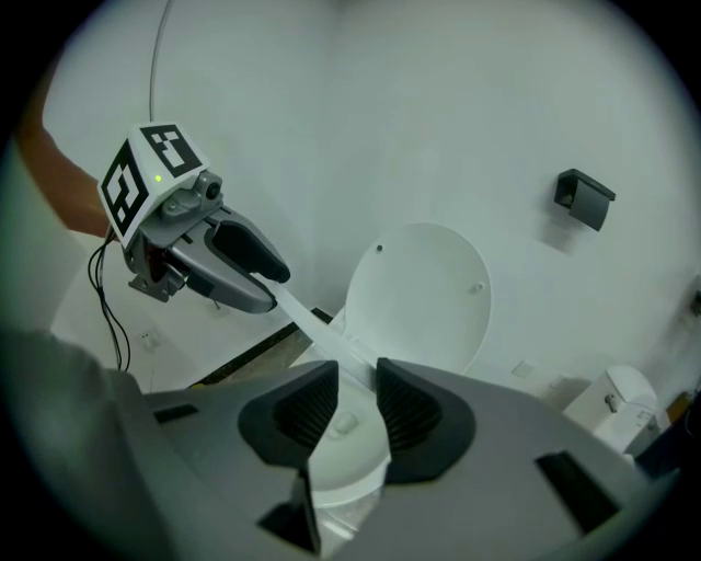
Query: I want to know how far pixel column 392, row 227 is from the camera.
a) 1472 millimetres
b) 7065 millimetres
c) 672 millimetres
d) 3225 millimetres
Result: c) 672 millimetres
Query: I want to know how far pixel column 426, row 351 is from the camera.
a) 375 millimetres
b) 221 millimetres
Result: a) 375 millimetres
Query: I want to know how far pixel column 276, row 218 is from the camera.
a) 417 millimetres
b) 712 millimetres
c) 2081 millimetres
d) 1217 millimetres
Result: b) 712 millimetres
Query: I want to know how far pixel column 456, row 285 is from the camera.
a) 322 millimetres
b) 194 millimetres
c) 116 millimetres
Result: a) 322 millimetres
